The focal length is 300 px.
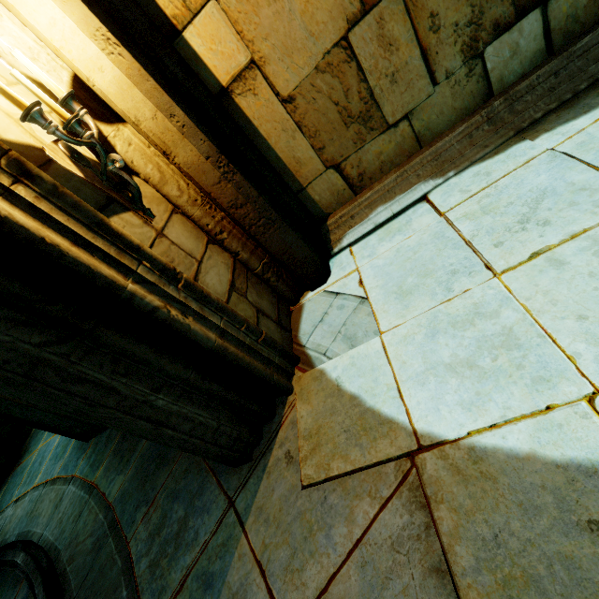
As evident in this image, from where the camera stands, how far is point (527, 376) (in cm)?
145

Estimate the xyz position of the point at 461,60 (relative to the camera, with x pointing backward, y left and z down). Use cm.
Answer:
(-229, -124, -183)

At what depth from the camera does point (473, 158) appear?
2.50 m

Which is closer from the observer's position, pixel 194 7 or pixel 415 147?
pixel 194 7

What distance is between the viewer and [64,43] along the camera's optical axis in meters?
1.63

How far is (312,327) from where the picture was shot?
8.84 ft

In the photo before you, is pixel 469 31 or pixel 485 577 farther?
pixel 469 31

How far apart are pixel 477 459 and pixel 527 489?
194 millimetres

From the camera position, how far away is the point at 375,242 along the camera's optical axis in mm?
2807

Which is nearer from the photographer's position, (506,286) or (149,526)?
(506,286)

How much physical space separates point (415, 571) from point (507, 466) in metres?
0.62

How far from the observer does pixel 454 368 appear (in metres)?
1.68

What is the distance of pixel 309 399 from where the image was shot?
221 centimetres

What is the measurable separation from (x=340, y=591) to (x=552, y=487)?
1086 millimetres

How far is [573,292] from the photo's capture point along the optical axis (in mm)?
1544

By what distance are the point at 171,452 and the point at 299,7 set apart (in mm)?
3828

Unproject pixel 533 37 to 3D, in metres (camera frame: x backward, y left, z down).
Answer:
(-2.23, -1.75, -1.95)

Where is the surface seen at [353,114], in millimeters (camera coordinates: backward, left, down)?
(-2488, -447, -1536)

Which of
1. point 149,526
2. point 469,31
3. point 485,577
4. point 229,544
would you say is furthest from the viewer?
point 149,526

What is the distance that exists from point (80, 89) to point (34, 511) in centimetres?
542

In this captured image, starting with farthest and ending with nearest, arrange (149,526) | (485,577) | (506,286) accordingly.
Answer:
(149,526), (506,286), (485,577)

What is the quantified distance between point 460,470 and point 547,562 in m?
0.37

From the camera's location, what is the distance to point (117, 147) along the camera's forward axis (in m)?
1.95
